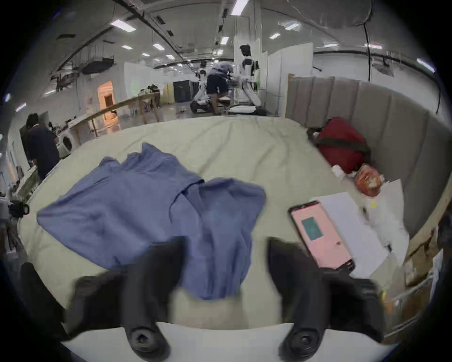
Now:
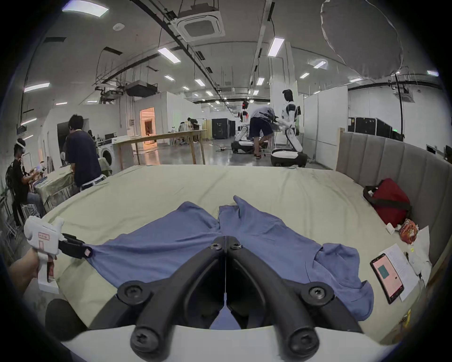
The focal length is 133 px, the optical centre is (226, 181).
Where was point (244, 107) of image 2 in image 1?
[201, 65]
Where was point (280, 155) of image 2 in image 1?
[236, 109]
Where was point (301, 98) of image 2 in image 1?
[265, 55]
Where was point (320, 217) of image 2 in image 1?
[228, 153]
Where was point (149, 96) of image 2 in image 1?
[105, 70]
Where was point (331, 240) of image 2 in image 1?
[226, 175]
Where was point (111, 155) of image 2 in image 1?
[70, 140]
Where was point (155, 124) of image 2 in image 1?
[115, 97]
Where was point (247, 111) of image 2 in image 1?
[205, 69]
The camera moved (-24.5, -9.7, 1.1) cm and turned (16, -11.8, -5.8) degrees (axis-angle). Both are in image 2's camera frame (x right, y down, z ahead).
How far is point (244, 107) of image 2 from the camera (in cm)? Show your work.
Same point in image 1: (201, 65)
Lens distortion: too large to triangulate
Depth ≈ 344.0 cm
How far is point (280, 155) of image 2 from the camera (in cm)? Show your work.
Same point in image 1: (236, 109)
Lens distortion: too large to triangulate
Depth ≈ 229.0 cm
